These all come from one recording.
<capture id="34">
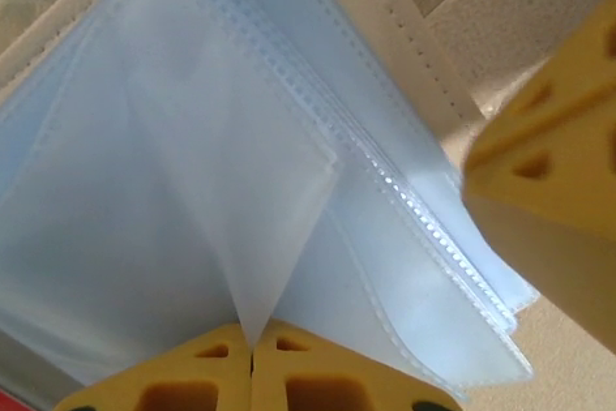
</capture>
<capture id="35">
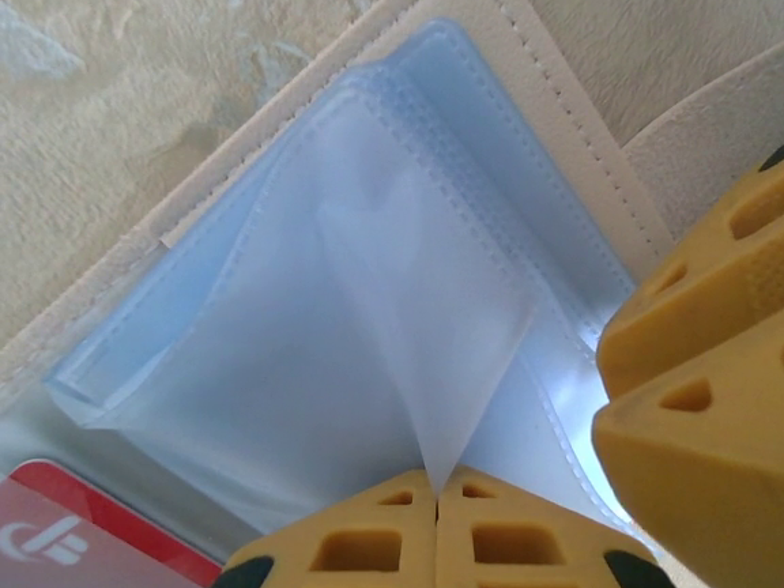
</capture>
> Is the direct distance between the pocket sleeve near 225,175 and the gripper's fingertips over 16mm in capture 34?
yes
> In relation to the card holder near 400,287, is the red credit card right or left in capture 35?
left
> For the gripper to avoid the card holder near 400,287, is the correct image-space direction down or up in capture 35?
down
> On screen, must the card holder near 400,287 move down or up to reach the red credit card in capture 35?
down
